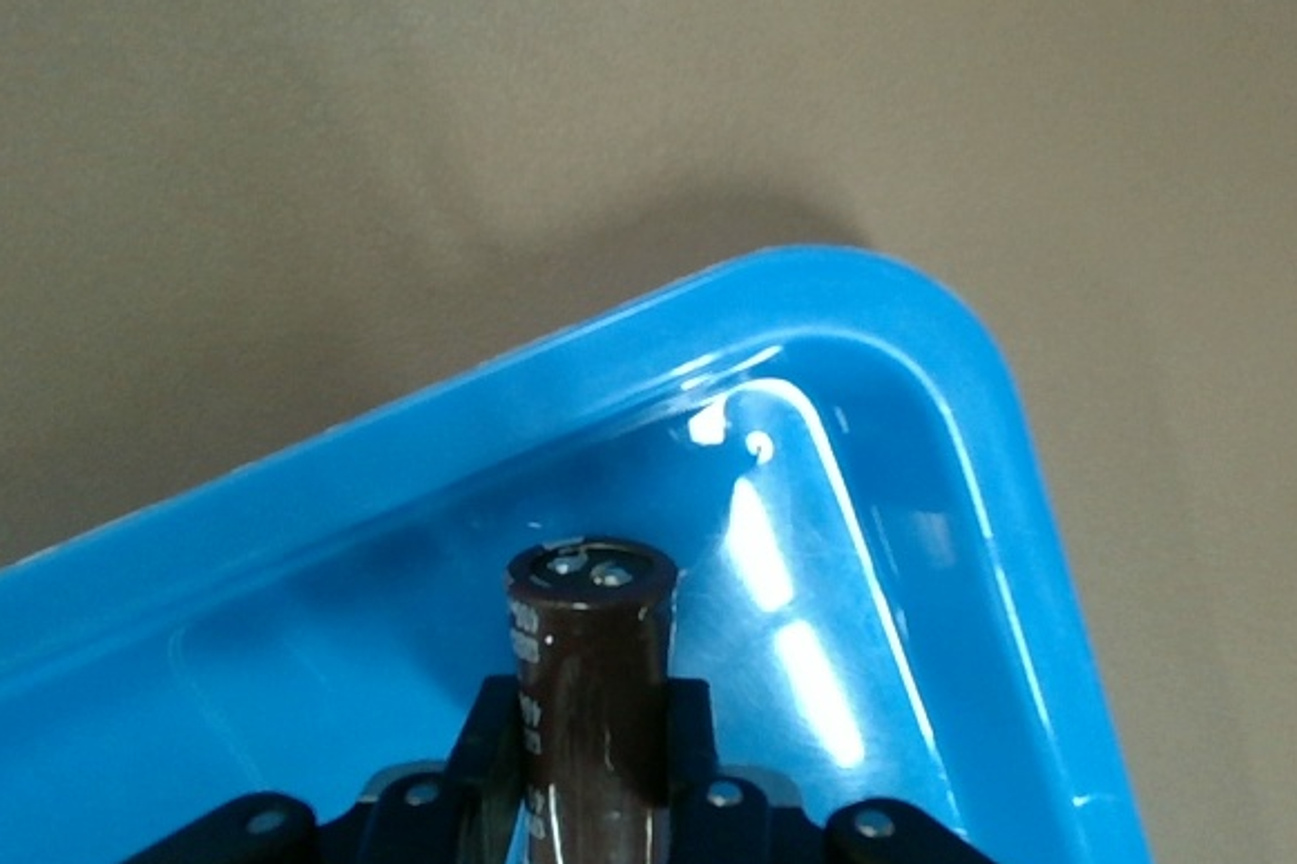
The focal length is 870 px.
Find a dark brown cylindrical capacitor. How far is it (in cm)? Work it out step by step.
Pixel: (590, 695)
Opposite edges: (523, 730), (664, 730)
Apparent size = 664 - 523 = 141 px
Actual size ~ 2.3 cm
Distance from the camera = focal length * actual size / apparent size = 870 * 2.3 / 141 = 14.2 cm
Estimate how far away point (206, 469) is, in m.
0.154
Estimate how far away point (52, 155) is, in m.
0.140
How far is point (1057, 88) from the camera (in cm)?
15.6
